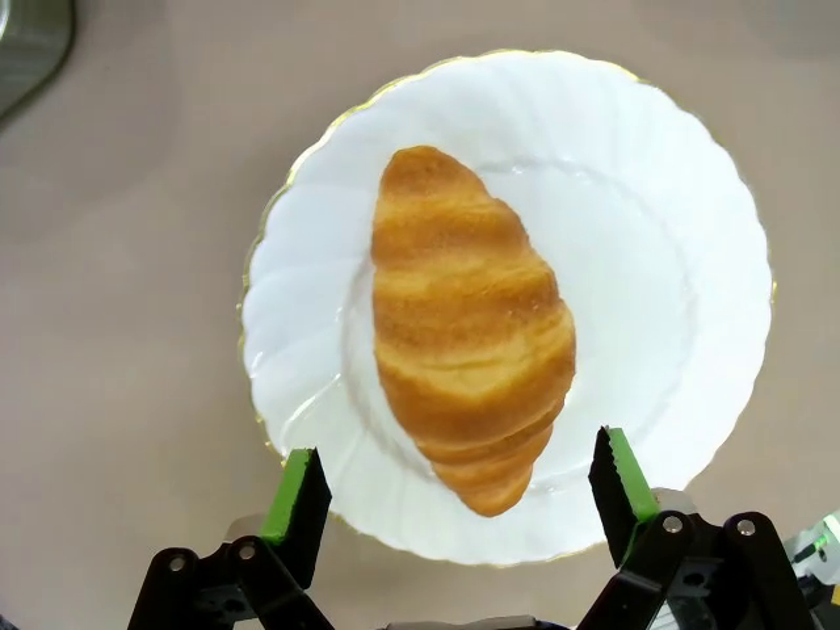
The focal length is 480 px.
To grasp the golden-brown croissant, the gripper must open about seven centimetres.
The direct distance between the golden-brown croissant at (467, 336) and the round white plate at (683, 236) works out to ten centimetres.
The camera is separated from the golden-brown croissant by fourteen centimetres.
